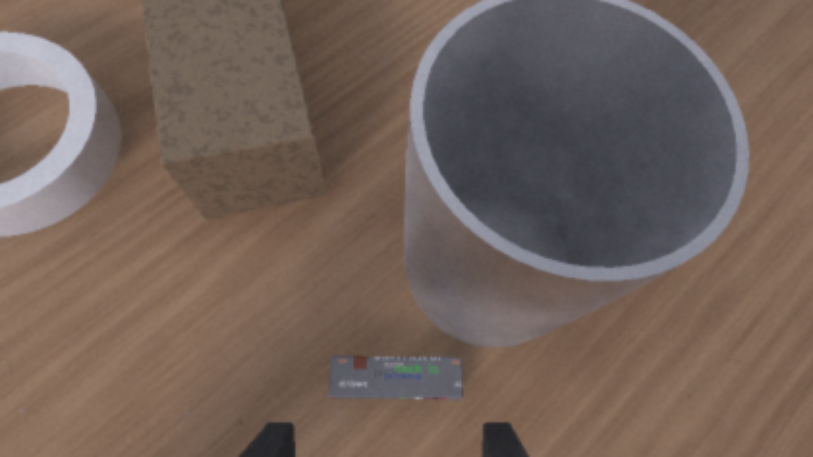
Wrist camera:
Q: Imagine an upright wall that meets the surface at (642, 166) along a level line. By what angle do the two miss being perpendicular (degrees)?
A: 89°.
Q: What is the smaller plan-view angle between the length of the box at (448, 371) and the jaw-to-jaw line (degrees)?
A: 0°.
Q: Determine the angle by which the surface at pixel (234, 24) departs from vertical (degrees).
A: 90°.
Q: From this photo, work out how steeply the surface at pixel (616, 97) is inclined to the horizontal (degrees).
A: 89°.
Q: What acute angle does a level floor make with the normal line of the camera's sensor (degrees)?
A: 66°.
